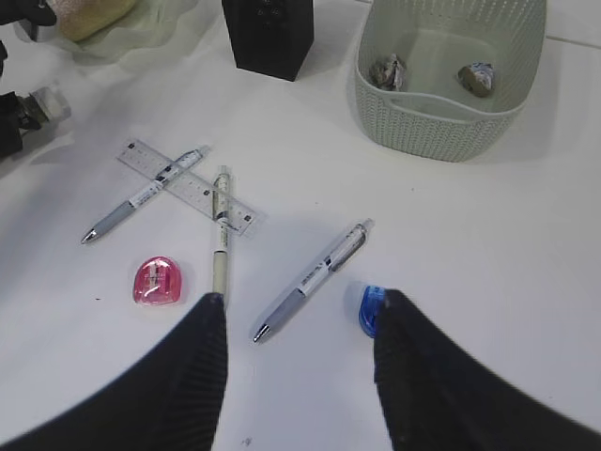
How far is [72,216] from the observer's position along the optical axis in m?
0.45

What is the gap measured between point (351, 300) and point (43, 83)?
43.0 centimetres

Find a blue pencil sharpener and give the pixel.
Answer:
(371, 308)

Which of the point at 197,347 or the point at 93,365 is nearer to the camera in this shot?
the point at 197,347

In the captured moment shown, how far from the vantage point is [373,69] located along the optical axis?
0.49 meters

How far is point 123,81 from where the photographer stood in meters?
0.53

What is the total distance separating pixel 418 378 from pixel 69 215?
44.1 cm

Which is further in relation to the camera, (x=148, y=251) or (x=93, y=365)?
(x=148, y=251)

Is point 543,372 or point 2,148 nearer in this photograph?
point 543,372

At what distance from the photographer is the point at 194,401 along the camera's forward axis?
0.09 metres

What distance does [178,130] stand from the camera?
0.49 meters

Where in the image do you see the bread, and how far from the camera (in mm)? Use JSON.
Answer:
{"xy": [89, 14], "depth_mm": 538}

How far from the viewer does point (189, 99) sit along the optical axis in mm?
515

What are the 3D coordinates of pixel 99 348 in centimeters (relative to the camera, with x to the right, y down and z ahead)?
(-17.0, 11.8, 38.9)

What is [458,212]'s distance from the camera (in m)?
0.43

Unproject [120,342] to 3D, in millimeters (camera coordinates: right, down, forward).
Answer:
(-152, 113, 390)

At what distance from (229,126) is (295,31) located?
119 millimetres

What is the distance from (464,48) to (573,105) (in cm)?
13.0

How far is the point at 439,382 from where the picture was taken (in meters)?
0.08
